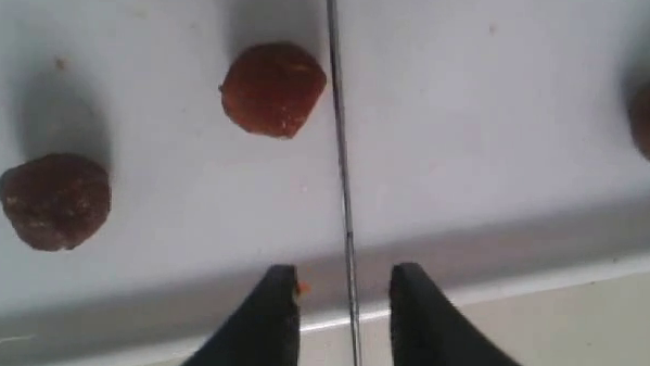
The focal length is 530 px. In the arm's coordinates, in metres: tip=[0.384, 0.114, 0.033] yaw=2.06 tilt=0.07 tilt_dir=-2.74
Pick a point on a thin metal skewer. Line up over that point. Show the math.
Thin metal skewer: at (359, 363)
Where the gripper would land: (342, 227)
Offset right in the picture ≈ 0.006 m
Offset up in the picture ≈ -0.045 m
Picture right, in the arm's axes = (cos(yaw), sin(yaw)) = (cos(2.06), sin(2.06)) = (-0.470, 0.883)
Picture up, in the arm's axes = (-sin(yaw), cos(yaw)) = (-0.883, -0.470)
Move = offset right × picture right + offset up × picture up = 0.006 × (-0.470, 0.883) + (-0.045) × (-0.883, -0.470) = (0.037, 0.026) m
New position = tip + move = (0.384, 0.114) + (0.037, 0.026) = (0.421, 0.140) m
Distance to move = √(0.037² + 0.026²) = 0.045 m
Already lined up (within 0.02 m)? 0.045 ≥ 0.02, so no
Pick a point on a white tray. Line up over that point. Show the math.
White tray: at (499, 34)
Where the gripper would land: (342, 227)
Offset right in the picture ≈ 0.042 m
Offset up in the picture ≈ 0.057 m
Picture right, in the arm's axes = (cos(yaw), sin(yaw)) = (cos(2.06), sin(2.06)) = (-0.470, 0.883)
Picture up, in the arm's axes = (-sin(yaw), cos(yaw)) = (-0.883, -0.470)
Move = offset right × picture right + offset up × picture up = 0.042 × (-0.470, 0.883) + 0.057 × (-0.883, -0.470) = (-0.070, 0.010) m
New position = tip + move = (0.384, 0.114) + (-0.070, 0.010) = (0.314, 0.124) m
Distance to move = √((-0.070)² + 0.010²) = 0.071 m
Already lined up (within 0.02 m)? 0.071 ≥ 0.02, so no
